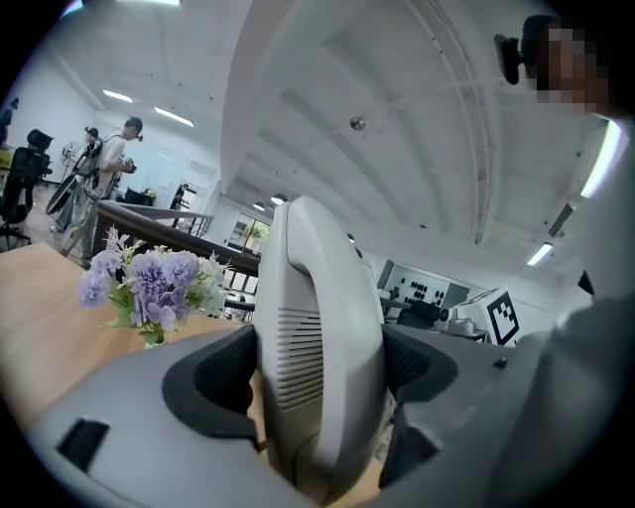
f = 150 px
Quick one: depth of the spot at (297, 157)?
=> Approximately 360.0 cm
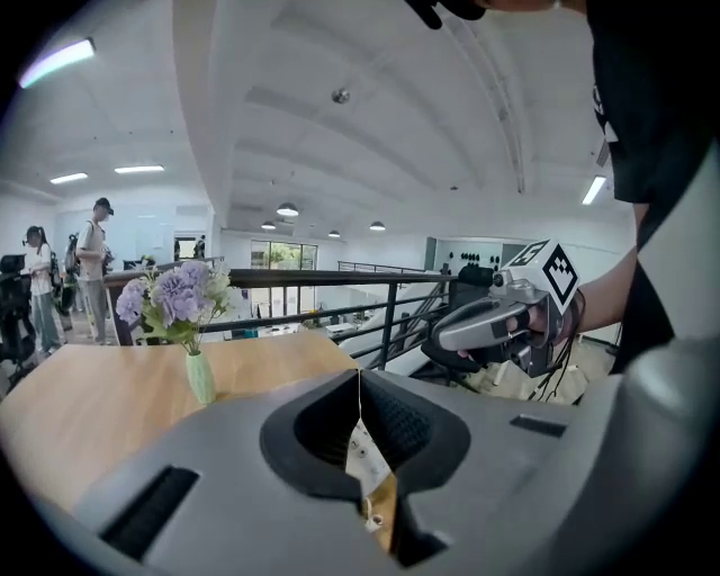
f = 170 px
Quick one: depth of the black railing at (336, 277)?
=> Approximately 91.1 cm
